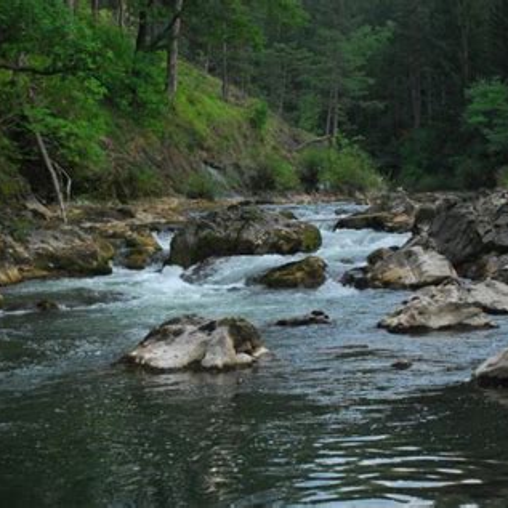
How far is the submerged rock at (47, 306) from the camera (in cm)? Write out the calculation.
Opposite edges: (35, 305), (58, 306)
Physical span ≈ 39.2 cm
Span in the image = √((58 - 35)² + (306 - 305)²) = 23 px
Focal length ≈ 880 px
Depth = focal length × physical span / span in the image = 880 × 39.2 / 23 = 1499.8 cm
